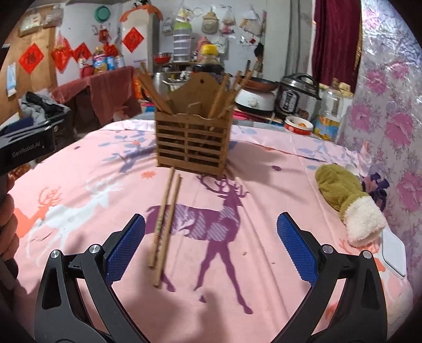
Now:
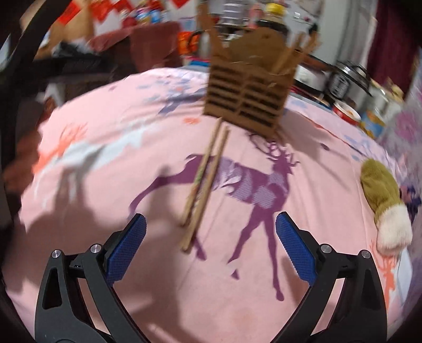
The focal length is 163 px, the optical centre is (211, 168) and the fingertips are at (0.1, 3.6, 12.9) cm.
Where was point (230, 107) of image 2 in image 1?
[179, 156]
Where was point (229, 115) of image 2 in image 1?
[179, 163]
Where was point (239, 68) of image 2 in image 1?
[179, 120]
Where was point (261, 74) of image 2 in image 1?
[199, 121]
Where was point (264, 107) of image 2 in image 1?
[208, 150]
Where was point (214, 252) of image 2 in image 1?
[180, 284]
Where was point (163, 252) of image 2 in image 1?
[140, 290]
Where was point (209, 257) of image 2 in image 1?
[178, 289]
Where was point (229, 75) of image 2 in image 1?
[173, 128]
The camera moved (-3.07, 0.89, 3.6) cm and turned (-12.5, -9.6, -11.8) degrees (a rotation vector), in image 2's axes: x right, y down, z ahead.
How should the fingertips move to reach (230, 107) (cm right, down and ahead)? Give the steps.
Match in image 1: (179, 156)
Lens distortion: too large to triangulate
Depth by eye ≈ 27.2 cm
Right of the camera ≈ 3.5 cm
Down from the camera ≈ -10.9 cm
From the fingertips = (right, down, depth) − fingertips = (3.5, -10.9, 27.2) − (0.1, 3.6, 12.9) = (3.4, -14.5, 14.3) cm
Between the fingers? no
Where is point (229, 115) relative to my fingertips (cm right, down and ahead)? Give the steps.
Match in image 1: (179, 163)
Lens distortion: small
Without the rotation = (179, 163) rotated by (12.5, 9.6, 11.8) degrees = (211, 123)
Parallax in x = 211 − 229 = -18 px
Pixels from centre = 211 − 211 = 0 px
Depth = (focal length × move right − pixels from centre × move ahead) / parallax = (163 × (-3.07) − 0 × 3.6) / (-18) = (-500.41 − 0) / (-18) = -500.41 / (-18) = 27.8 cm
Right of the camera ≈ 3.2 cm
Down from the camera ≈ -9.5 cm
From the fingertips = (right, down, depth) − fingertips = (3.2, -9.5, 27.8) − (0.1, 3.6, 12.9) = (3.1, -13.1, 14.9) cm
Between the fingers? no
